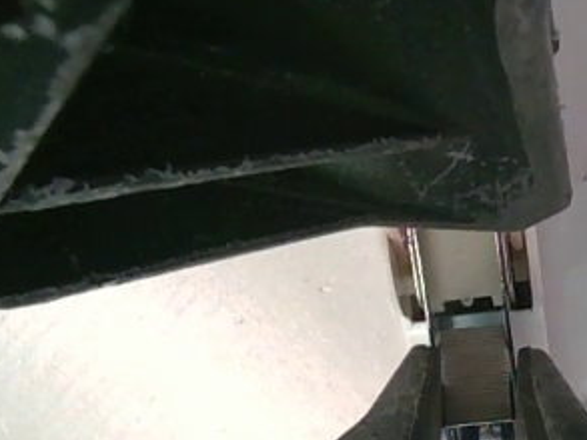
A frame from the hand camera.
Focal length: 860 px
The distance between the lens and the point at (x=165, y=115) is 0.075 meters.
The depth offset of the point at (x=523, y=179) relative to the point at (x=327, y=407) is -0.075 meters.
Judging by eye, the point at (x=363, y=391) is 0.175 meters from the camera.
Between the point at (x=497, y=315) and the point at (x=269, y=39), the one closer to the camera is the point at (x=269, y=39).
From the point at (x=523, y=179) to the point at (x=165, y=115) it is 0.046 meters.
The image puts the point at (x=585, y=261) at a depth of 0.162 meters.
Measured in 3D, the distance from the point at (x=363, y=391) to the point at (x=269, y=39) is 0.113 meters.
